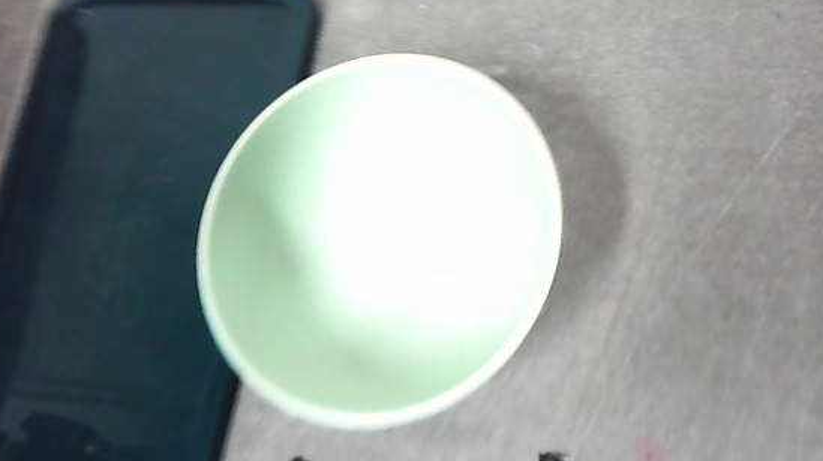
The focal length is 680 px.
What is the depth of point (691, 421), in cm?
25.3
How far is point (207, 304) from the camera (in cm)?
26.2
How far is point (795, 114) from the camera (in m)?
0.27
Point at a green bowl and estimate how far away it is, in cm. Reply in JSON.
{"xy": [380, 234], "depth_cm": 30.6}
